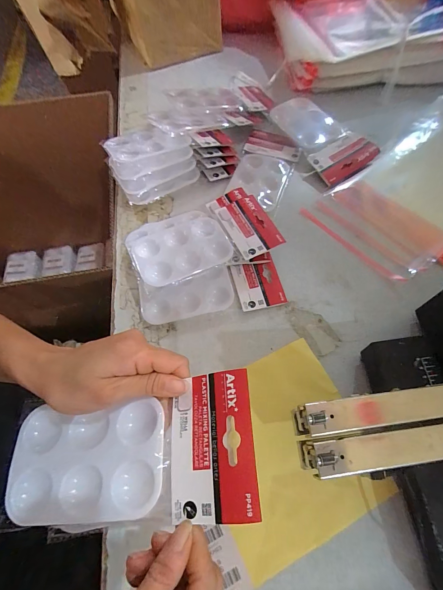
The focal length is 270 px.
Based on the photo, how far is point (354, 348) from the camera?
327mm

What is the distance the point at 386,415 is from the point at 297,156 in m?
0.43

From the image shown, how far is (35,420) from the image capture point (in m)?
0.23

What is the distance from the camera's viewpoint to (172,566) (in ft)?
0.48

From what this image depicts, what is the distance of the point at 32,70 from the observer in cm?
182.0

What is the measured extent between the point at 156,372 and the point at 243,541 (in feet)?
0.68

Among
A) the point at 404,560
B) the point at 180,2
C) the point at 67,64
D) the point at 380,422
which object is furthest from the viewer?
the point at 67,64

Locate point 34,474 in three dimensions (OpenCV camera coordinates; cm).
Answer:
(-14.3, 14.1, 20.8)

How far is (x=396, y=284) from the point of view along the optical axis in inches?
13.79

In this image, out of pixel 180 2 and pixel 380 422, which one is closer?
pixel 380 422

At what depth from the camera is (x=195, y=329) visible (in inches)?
14.12

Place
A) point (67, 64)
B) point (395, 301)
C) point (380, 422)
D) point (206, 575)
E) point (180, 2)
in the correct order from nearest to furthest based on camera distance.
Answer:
point (206, 575)
point (380, 422)
point (395, 301)
point (180, 2)
point (67, 64)

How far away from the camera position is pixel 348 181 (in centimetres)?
45.6

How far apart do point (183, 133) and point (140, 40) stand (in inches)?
14.45

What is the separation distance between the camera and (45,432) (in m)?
0.23

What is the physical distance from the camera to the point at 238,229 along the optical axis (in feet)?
1.29

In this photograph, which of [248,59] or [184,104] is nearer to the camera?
[184,104]

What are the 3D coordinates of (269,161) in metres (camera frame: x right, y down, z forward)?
(0.087, -0.224, 0.486)

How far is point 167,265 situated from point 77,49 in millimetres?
675

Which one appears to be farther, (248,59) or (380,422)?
(248,59)

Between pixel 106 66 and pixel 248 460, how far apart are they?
2.993ft

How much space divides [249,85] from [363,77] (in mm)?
221

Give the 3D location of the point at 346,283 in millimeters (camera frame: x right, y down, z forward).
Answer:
(182, -14, 373)
